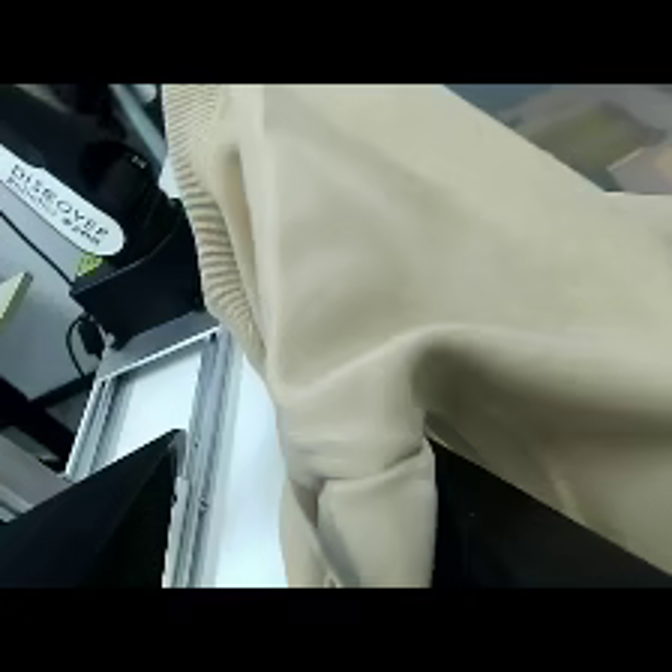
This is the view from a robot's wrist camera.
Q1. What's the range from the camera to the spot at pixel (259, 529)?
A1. 463 millimeters

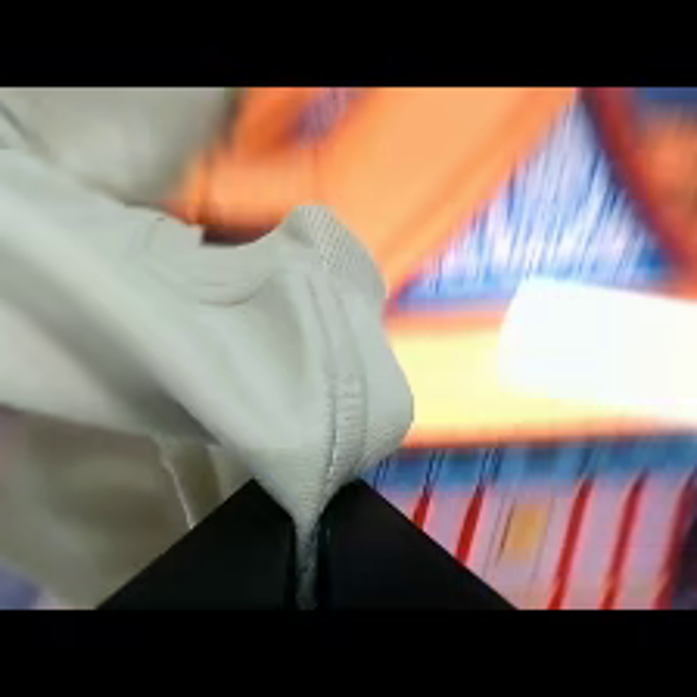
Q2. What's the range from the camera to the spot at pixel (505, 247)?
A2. 507 millimeters

